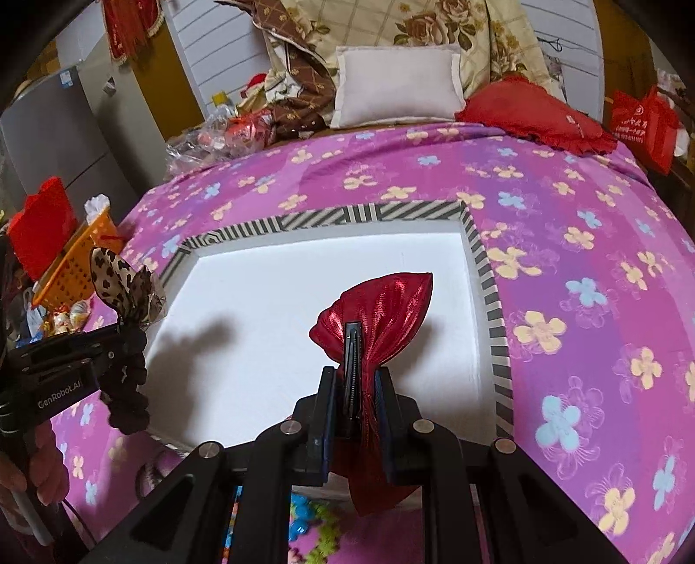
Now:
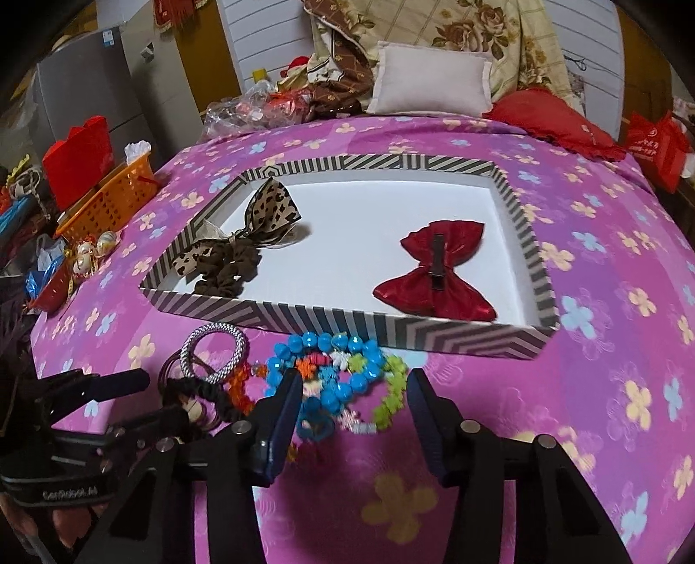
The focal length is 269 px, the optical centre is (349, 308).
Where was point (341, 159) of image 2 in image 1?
[278, 220]
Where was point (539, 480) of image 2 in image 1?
on the gripper
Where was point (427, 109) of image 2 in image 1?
[395, 115]
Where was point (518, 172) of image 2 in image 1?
[498, 195]
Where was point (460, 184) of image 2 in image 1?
[424, 232]
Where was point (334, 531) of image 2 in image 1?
out of view
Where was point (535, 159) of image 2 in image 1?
[518, 170]
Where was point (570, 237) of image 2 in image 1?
[563, 292]
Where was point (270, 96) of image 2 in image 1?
[230, 121]
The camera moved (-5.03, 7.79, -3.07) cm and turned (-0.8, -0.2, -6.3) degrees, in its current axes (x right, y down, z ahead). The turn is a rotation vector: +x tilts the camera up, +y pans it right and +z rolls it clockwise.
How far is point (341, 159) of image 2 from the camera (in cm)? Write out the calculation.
In image 1: (278, 220)
Lens distortion: too large to triangulate
Estimated depth: about 28.5 cm
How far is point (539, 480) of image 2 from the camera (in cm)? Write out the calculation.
In image 1: it moves with the camera, so can't triangulate
Estimated depth: about 4.8 cm
